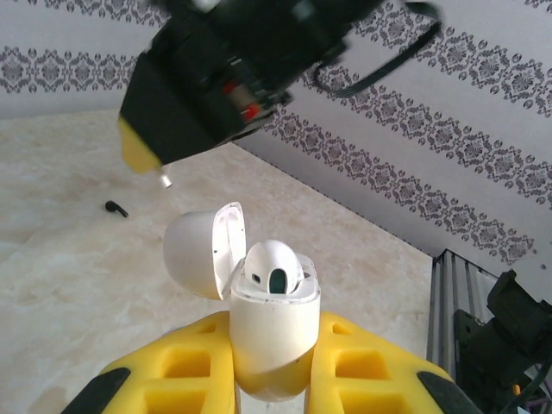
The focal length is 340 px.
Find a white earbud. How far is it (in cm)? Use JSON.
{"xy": [272, 266], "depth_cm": 7.1}
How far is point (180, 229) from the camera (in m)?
0.078
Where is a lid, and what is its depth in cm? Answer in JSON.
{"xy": [203, 243], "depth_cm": 7.1}
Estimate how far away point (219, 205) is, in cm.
54.9
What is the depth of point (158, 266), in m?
0.393
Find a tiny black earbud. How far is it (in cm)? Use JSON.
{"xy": [112, 206], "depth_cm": 43.9}
